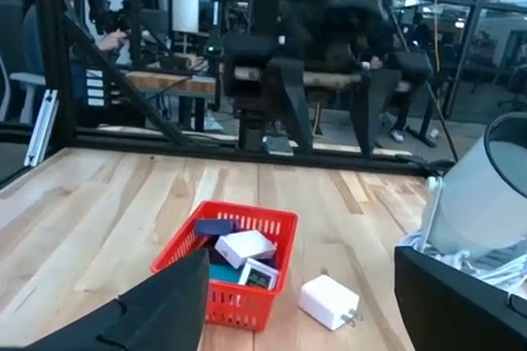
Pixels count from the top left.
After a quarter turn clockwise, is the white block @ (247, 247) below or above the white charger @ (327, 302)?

above

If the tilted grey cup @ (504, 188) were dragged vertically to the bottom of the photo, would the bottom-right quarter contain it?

yes

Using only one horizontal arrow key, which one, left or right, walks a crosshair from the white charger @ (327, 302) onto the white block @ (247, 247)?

left

